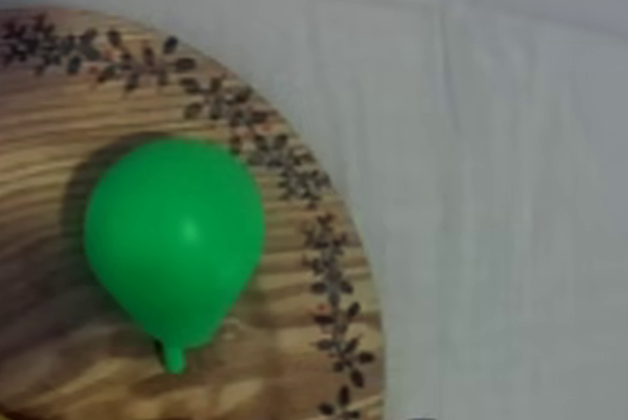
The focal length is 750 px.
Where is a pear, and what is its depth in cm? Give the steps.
Position in the image: (179, 236)
Opposite edges: (120, 157), (234, 304)
Size in pixels = √((234 - 120)² + (304 - 157)²) = 186 px
Physical size ≈ 7.1 cm
Depth = focal length · physical size / size in pixels = 750 · 7.1 / 186 = 28.6 cm
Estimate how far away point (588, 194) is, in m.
0.427
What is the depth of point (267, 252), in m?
0.333
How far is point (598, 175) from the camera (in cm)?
43.0
